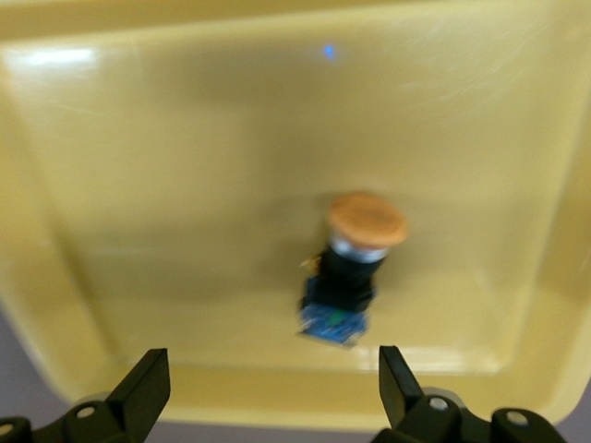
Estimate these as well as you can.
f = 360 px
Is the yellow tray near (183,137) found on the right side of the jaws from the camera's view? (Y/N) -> N
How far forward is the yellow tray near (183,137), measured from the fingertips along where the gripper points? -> 1.1in in the pointing direction.
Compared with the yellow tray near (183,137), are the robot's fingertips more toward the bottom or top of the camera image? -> The robot's fingertips are closer to the bottom edge than the yellow tray near (183,137).
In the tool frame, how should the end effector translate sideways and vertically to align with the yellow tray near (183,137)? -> Move 1.8in left and 3.9in up.
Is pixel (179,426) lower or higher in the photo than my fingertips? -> In the photo, pixel (179,426) appears lower than the fingertips.
